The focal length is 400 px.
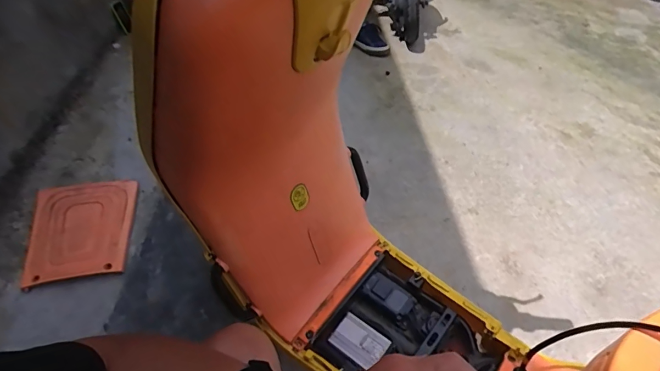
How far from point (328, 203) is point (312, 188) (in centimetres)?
6.6

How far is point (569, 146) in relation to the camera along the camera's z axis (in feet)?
4.89

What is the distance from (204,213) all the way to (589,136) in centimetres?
156.2

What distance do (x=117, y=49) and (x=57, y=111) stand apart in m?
0.52

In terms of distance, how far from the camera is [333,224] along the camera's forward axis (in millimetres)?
726

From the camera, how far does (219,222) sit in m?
0.55

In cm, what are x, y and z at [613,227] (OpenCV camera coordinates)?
(87.6, 13.0, 123.2)

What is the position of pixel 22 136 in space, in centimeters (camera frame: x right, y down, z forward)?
(-101.6, -16.1, 131.9)

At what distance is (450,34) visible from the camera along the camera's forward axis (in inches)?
79.03

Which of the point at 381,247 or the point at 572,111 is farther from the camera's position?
the point at 572,111

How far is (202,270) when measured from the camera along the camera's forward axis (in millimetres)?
1070

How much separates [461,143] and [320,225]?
101.2 centimetres

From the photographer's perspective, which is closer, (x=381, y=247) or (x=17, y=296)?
(x=381, y=247)

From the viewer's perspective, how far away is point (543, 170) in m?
1.41

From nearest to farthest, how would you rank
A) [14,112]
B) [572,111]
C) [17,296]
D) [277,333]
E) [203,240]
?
[203,240]
[277,333]
[17,296]
[14,112]
[572,111]

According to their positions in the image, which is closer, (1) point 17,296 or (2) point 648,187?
(1) point 17,296

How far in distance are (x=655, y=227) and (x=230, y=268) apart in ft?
4.32

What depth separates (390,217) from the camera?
1.22 metres

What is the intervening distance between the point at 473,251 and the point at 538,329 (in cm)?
25.7

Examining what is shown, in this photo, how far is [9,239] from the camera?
43.45 inches

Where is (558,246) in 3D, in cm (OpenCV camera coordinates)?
(67.8, 18.0, 118.4)

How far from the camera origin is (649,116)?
1.67 meters

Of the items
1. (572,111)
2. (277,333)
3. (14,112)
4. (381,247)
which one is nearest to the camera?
(277,333)
